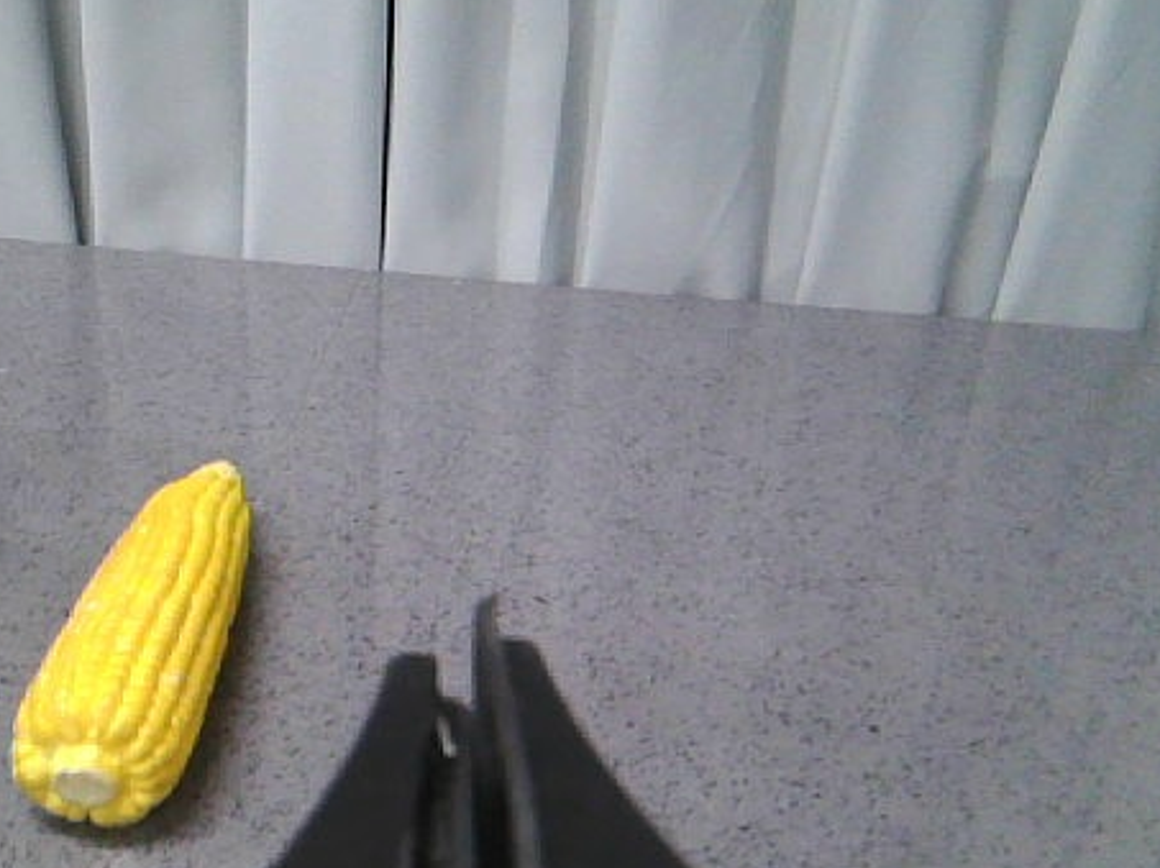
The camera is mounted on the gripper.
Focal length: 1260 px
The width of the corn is 0.050 metres.
